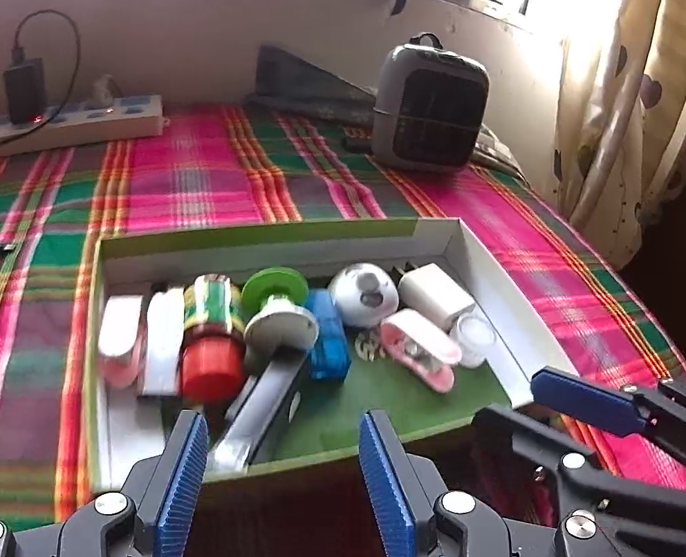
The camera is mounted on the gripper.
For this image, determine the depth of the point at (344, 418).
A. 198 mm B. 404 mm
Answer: A. 198 mm
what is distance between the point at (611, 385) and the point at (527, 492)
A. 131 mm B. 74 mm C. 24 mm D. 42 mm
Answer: A. 131 mm
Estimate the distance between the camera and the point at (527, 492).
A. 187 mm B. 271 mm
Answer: A. 187 mm
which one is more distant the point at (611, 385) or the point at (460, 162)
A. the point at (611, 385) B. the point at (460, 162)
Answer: B. the point at (460, 162)
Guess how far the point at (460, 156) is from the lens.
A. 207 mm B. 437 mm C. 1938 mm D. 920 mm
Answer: B. 437 mm
